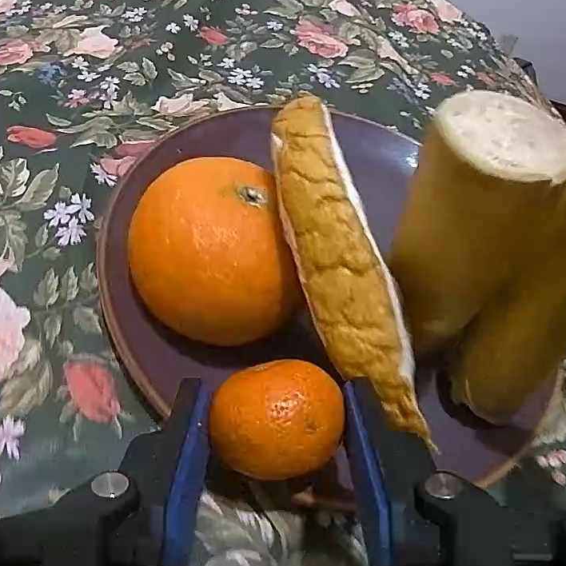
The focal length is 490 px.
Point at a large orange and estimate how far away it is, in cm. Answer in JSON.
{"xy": [209, 260], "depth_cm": 13.8}
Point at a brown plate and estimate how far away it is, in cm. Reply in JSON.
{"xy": [156, 357], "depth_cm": 14.8}
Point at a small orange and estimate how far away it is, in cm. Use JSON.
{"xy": [276, 422], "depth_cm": 10.3}
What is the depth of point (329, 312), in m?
0.124
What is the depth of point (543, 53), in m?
1.566
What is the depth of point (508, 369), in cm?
14.1
